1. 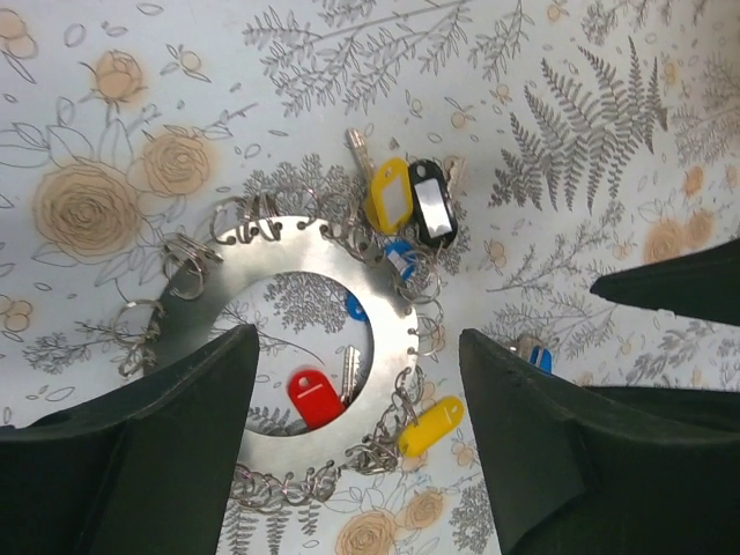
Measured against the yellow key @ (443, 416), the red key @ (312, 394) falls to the left in the image.
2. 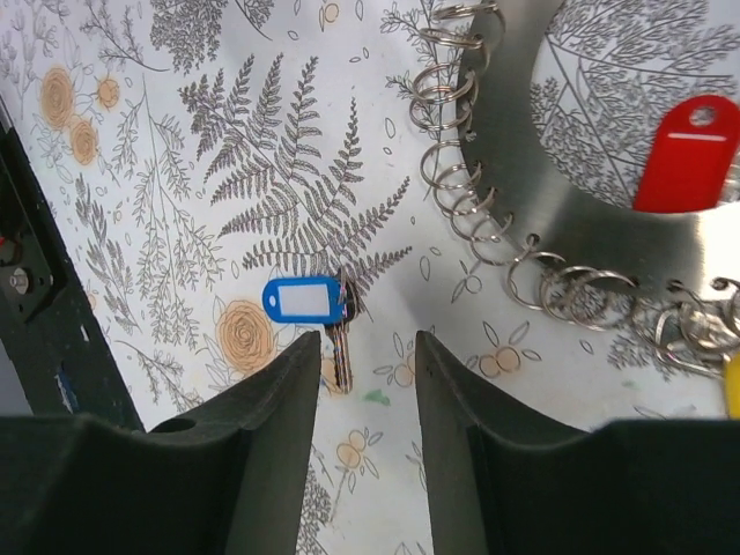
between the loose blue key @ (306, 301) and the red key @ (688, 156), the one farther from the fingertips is the red key.
